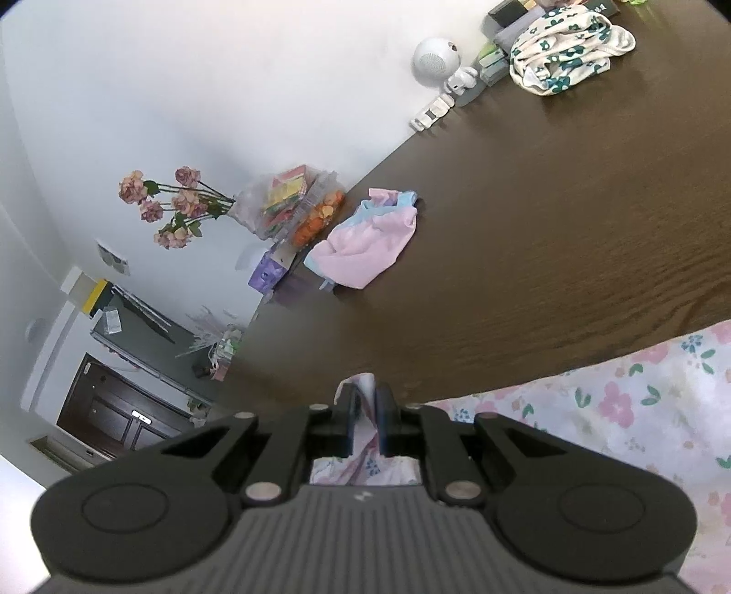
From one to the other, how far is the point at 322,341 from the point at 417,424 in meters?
0.359

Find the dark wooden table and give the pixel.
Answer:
(571, 220)

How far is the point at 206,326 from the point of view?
253.4cm

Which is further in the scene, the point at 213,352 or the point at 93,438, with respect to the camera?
the point at 93,438

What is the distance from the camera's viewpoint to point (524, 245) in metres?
0.223

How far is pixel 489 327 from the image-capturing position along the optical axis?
0.214 m

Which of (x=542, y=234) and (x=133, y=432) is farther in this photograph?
(x=133, y=432)

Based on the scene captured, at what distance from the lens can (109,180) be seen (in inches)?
45.21

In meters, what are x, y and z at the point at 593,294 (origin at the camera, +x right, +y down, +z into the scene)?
(0.125, -0.009, 0.157)

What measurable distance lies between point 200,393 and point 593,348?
10.655 feet

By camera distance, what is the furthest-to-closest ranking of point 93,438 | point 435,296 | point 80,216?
point 93,438, point 80,216, point 435,296

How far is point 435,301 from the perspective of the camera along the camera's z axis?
0.281 meters

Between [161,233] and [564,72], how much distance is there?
3.688ft

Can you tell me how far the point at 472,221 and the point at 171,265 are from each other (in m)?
1.954

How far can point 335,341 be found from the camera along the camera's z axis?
0.407 m

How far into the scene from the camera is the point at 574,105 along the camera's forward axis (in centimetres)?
24.1

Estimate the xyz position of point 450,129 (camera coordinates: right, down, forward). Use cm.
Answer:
(13.8, -29.3, 48.4)

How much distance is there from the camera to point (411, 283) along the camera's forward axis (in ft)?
1.081
